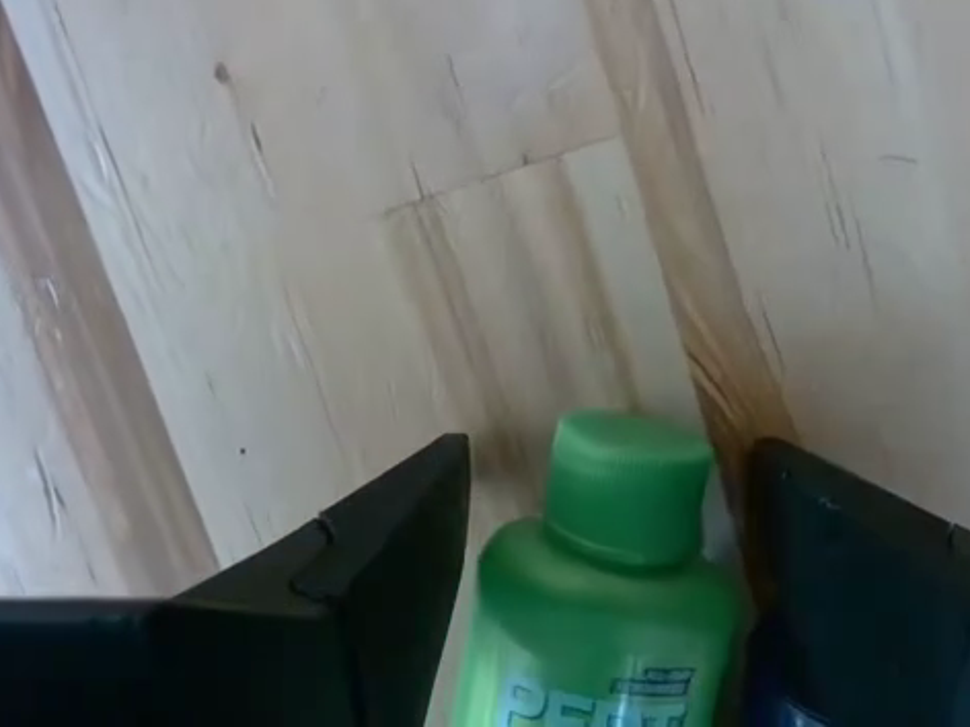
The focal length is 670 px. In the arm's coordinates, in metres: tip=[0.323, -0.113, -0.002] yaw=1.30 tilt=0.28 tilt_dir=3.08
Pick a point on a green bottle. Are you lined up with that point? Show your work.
Green bottle: pixel (613, 574)
Where the gripper would land: (612, 479)
Gap right in the picture ≈ 0.000 m
Gap up in the picture ≈ -0.006 m
Picture right, in the arm's axes = (cos(yaw), sin(yaw)) = (cos(1.30), sin(1.30)) = (0.267, 0.964)
Picture up, in the arm's axes = (-sin(yaw), cos(yaw)) = (-0.964, 0.267)
Move = gap right · picture right + gap up · picture up = 0.000 · (0.267, 0.964) + (-0.006) · (-0.964, 0.267) = (0.006, -0.002) m
Goal = tip + move = (0.323, -0.113) + (0.006, -0.002) = (0.329, -0.115) m
Length of the move = √(0.006² + (-0.002)²) = 0.006 m
Lined up (within 0.02 m)? 0.006 < 0.02, so yes
